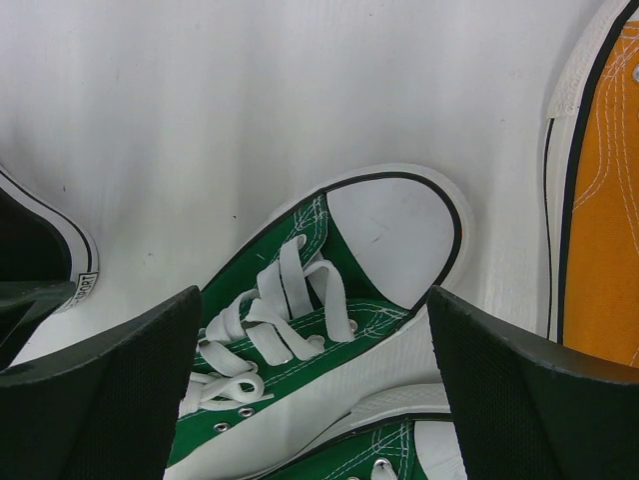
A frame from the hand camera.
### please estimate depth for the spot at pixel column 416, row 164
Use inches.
8.6 in

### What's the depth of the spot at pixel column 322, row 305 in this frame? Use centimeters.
18.6 cm

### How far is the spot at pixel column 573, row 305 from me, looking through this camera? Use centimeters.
17.3 cm

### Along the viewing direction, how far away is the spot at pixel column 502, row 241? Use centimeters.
20.8 cm

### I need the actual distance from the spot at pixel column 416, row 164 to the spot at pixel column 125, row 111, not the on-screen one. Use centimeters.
19.6 cm

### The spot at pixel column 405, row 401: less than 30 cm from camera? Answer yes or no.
yes

